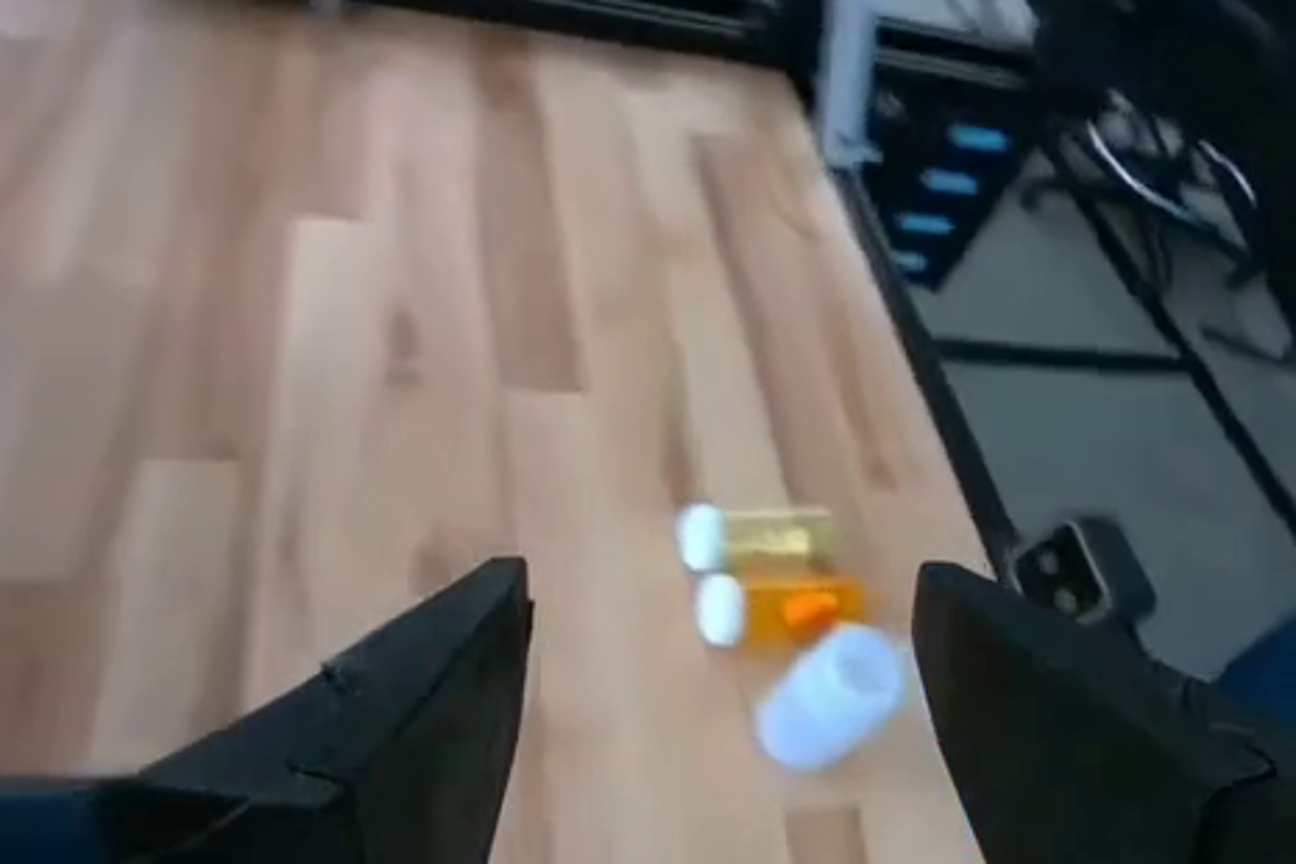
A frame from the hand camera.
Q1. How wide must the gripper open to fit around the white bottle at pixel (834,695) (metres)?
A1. About 0.035 m.

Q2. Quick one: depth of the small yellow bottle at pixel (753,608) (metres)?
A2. Roughly 0.369 m from the viewpoint.

